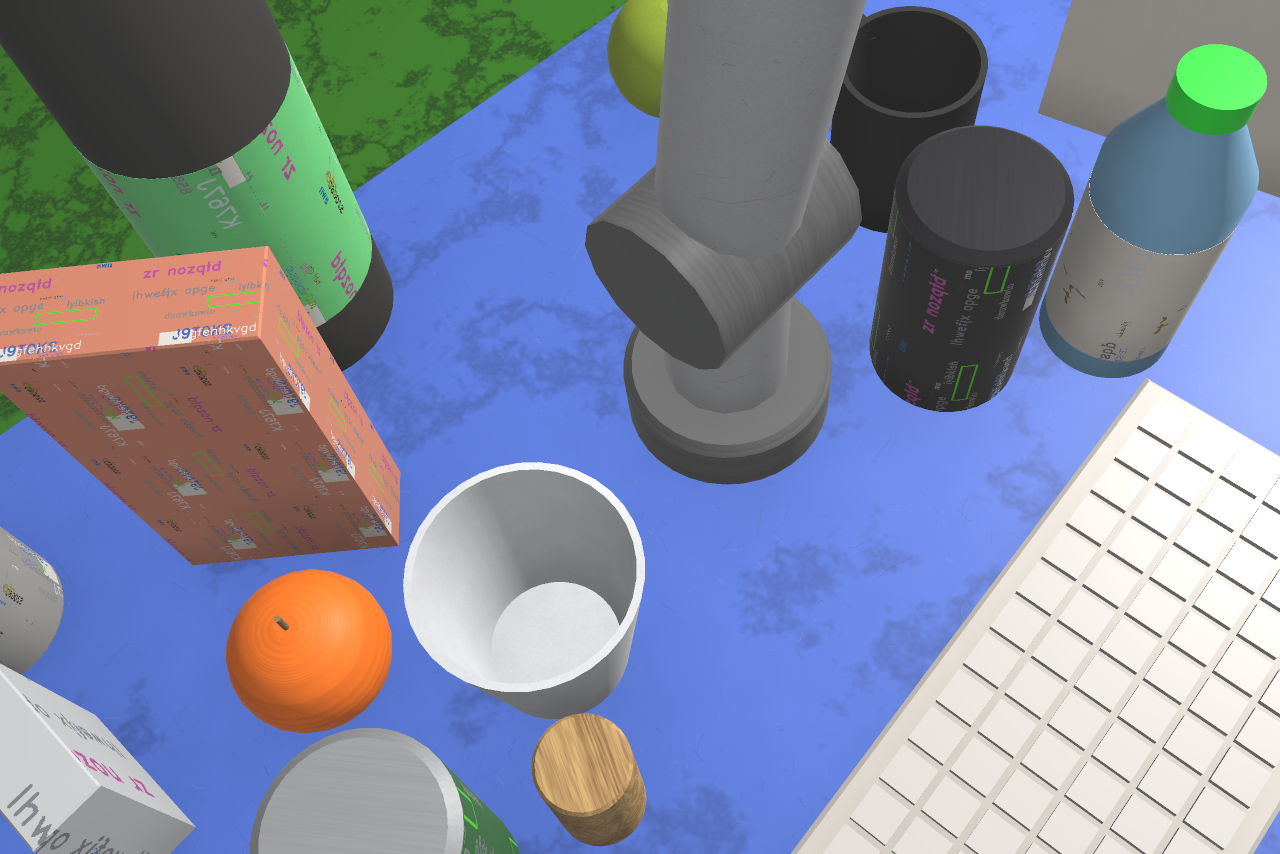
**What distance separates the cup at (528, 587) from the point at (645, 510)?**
The actual distance between the cup at (528, 587) and the point at (645, 510) is close to 2.4 inches.

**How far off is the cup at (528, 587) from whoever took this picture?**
Measured from the camera, the cup at (528, 587) is 20.9 inches away.

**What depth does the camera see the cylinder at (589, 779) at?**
The estimated depth of the cylinder at (589, 779) from the camera is 17.0 inches.

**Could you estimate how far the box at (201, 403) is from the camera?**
From where the picture was taken, the box at (201, 403) is about 16.8 inches away.

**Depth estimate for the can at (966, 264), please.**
The camera sees the can at (966, 264) at a depth of 18.0 inches.

